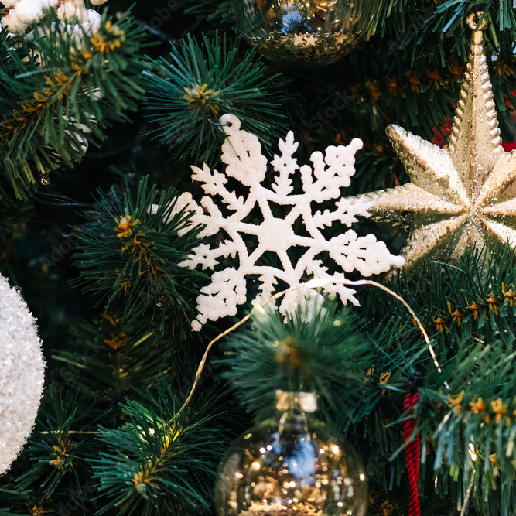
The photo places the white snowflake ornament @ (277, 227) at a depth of 381 mm.
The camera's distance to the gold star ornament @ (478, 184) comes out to 384 mm.
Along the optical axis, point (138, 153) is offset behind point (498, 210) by 59 mm.
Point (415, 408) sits 321 mm from the camera.
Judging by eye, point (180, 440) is 349 mm from the camera.
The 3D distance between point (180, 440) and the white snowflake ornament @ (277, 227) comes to 104 mm.
